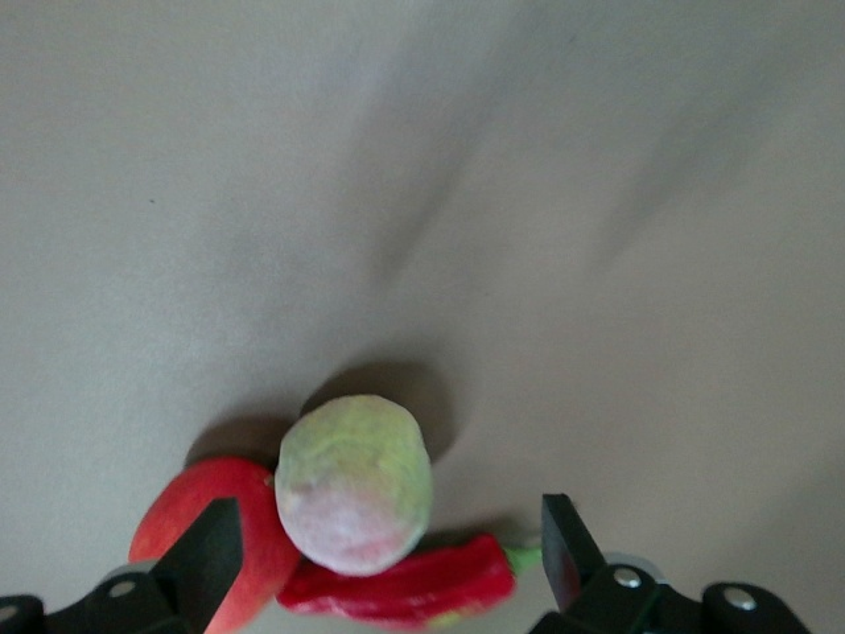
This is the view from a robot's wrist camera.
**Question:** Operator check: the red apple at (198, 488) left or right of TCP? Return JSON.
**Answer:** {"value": "left"}

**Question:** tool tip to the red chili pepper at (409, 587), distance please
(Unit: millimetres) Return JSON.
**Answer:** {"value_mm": 155}

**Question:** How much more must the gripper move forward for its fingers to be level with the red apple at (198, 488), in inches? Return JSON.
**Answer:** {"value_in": 2.5}

